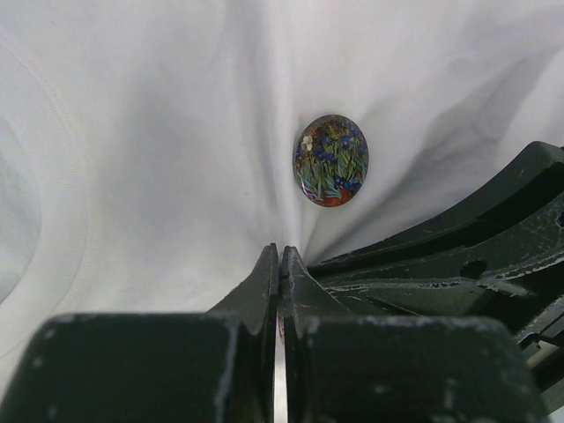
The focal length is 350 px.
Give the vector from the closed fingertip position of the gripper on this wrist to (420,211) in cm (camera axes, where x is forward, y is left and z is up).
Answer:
(1.5, -6.7, 1.9)

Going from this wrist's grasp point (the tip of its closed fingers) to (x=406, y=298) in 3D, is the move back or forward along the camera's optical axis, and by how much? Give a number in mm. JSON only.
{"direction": "back", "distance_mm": 29}

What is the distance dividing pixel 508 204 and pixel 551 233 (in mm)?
27

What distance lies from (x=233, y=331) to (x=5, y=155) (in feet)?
0.44

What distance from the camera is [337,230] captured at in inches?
6.09

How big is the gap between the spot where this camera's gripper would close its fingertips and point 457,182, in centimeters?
9.4

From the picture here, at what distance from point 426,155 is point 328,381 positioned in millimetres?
149

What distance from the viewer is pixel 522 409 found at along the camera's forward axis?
0.097 feet

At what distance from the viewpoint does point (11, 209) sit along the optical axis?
0.413 feet

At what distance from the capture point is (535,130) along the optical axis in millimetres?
174

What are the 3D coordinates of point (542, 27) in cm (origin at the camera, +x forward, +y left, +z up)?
(16.6, -12.5, 9.1)

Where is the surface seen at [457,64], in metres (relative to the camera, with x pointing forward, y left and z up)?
(0.159, -0.080, 0.070)

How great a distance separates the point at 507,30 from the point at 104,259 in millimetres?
209

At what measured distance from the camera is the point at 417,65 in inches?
6.09

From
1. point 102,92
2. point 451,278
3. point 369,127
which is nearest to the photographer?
point 451,278

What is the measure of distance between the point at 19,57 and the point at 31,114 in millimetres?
19

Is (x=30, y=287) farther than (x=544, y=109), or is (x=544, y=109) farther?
(x=544, y=109)

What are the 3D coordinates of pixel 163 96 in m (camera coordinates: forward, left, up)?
(0.133, 0.047, 0.046)

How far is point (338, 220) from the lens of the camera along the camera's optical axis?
0.15 meters

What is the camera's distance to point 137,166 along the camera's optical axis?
13.5cm

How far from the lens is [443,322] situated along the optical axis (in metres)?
0.04

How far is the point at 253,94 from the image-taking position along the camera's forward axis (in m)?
0.14

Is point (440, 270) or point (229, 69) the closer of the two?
point (440, 270)

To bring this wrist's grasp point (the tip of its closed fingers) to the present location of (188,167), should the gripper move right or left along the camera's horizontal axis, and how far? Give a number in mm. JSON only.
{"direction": "left", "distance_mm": 37}

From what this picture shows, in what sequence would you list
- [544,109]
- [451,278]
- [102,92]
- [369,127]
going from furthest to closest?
[544,109] > [369,127] > [102,92] > [451,278]

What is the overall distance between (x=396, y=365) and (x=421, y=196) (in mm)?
145

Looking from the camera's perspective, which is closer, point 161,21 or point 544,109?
point 161,21
